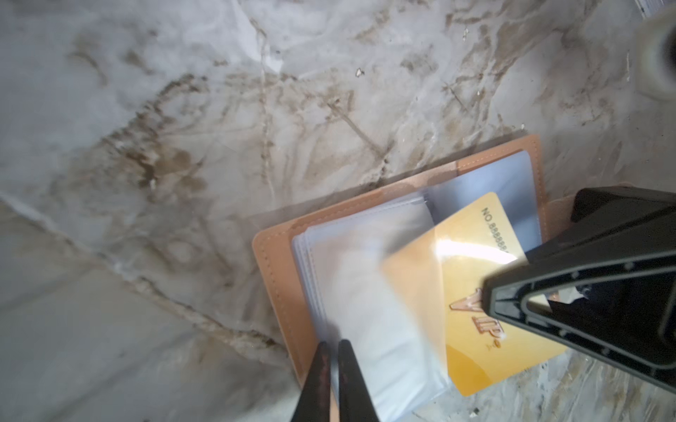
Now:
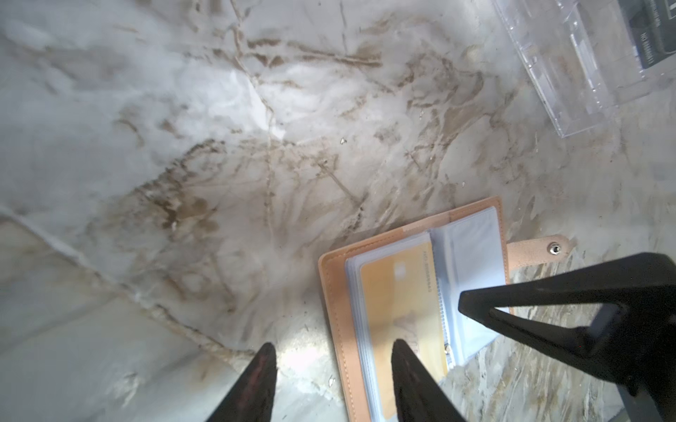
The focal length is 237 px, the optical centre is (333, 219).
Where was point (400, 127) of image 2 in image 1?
[436, 51]
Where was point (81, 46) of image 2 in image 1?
out of view
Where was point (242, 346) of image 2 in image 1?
[244, 326]
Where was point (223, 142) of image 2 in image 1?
[204, 78]
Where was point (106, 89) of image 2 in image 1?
[52, 12]
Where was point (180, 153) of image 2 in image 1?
[153, 93]
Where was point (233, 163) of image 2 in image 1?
[219, 105]
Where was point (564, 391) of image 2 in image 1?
[650, 388]
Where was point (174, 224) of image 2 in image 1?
[153, 181]
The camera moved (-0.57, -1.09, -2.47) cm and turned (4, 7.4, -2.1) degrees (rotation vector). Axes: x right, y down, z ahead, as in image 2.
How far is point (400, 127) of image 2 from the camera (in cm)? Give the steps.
Same point in image 1: (436, 51)
Lens distortion: small, but non-square pixels can throw off triangulation
Depth by eye ~ 14.9 cm
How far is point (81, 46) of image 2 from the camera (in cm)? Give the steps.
Same point in image 1: out of view, so can't triangulate
Depth by eye ~ 8.6 cm
